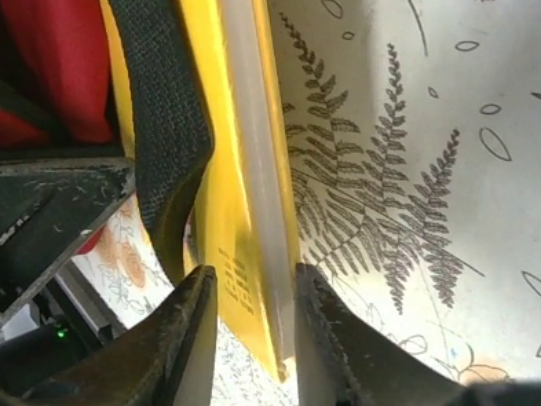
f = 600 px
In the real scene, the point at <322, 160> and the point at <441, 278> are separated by 5 centimeters, point to point.
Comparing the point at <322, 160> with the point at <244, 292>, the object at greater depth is the point at <322, 160>.
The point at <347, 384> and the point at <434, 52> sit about 10 centimeters from each other.
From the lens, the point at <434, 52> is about 15 centimeters away.
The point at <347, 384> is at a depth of 8 centimeters.
